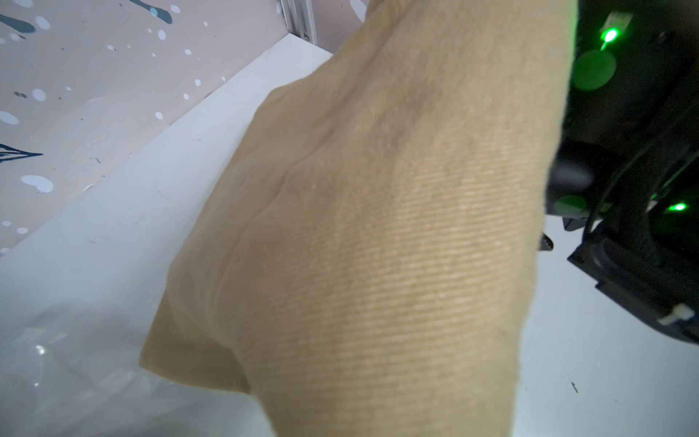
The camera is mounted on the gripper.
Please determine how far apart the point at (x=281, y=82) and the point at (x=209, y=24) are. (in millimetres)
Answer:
138 mm
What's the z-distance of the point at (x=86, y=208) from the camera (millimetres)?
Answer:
321 mm
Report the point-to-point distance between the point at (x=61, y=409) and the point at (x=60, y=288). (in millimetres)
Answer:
121 mm
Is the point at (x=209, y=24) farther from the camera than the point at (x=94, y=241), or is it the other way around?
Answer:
The point at (x=209, y=24)
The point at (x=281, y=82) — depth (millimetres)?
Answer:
402 mm
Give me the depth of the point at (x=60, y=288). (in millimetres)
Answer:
277 mm
